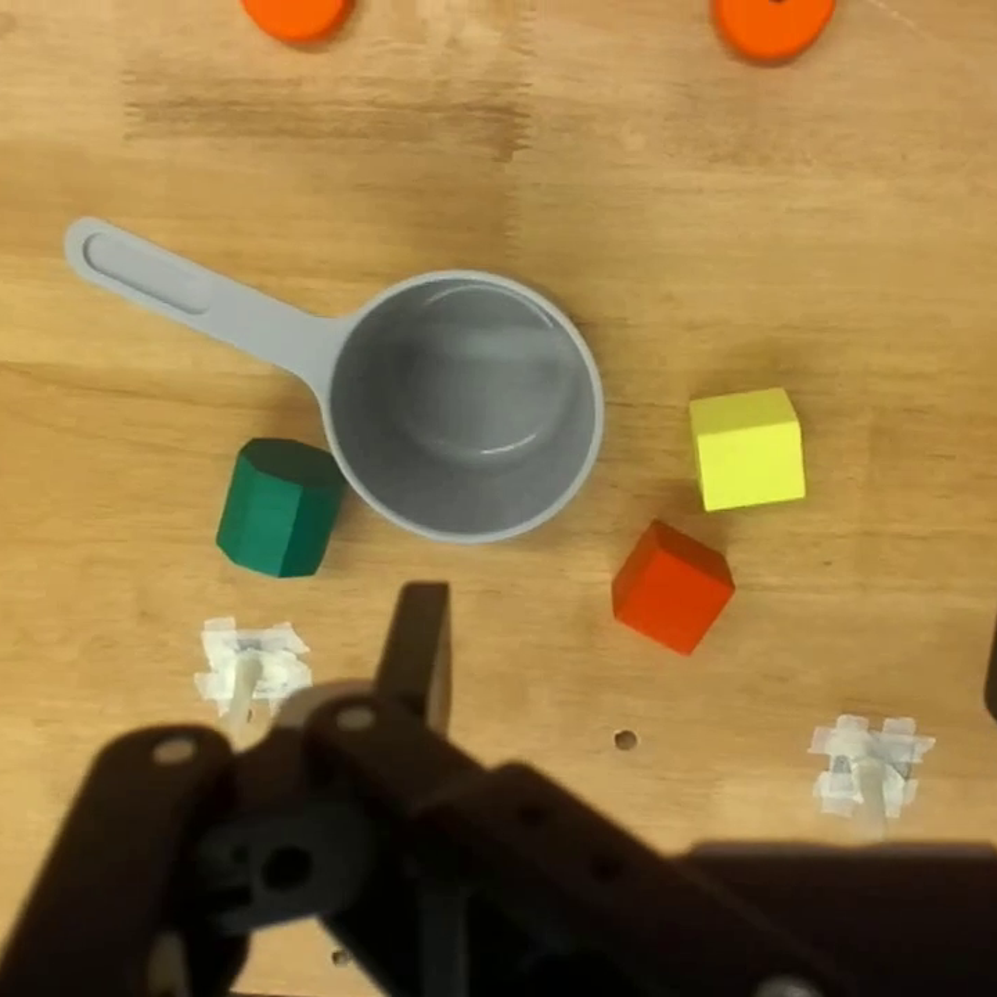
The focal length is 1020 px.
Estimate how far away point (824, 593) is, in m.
0.389
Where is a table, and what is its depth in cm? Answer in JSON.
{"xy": [740, 679], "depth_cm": 40.3}
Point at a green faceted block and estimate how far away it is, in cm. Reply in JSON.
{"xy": [280, 510], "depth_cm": 34.6}
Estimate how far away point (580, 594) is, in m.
0.393
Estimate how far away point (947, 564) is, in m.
0.382
